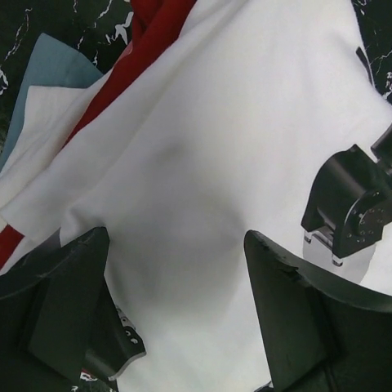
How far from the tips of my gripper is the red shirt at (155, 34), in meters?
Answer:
0.093 m
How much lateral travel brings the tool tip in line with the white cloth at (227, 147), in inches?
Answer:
0.9 in right
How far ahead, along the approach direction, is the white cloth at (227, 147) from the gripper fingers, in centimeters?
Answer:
2.8 cm
